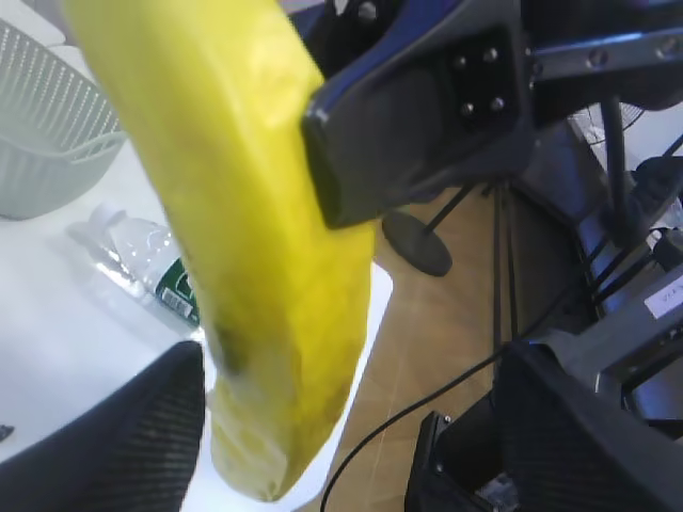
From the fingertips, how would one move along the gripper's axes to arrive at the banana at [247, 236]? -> Go 0.8 inches left, 1.5 inches up and 0.4 inches back.
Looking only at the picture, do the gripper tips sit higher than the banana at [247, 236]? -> No.
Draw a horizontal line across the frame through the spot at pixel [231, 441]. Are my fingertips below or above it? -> In the frame, the fingertips are above the spot at pixel [231, 441].
